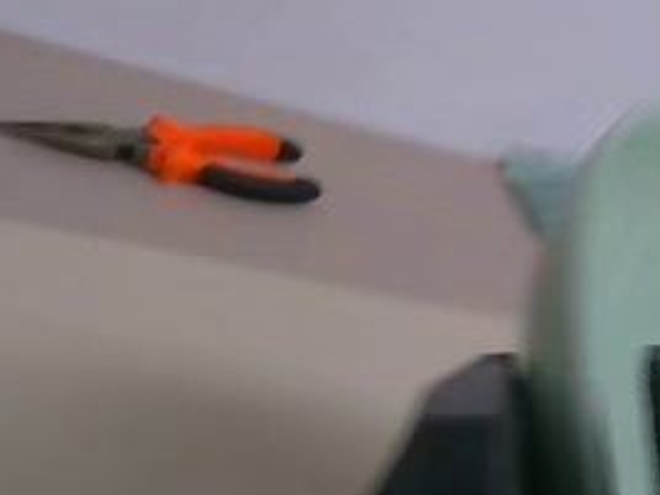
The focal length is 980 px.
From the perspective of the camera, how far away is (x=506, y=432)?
0.244 ft

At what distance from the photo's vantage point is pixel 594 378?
0.284ft

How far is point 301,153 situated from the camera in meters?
0.58

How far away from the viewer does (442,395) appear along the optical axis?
0.263 feet

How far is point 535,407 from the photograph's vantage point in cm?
8.7

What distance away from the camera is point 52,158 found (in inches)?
19.61
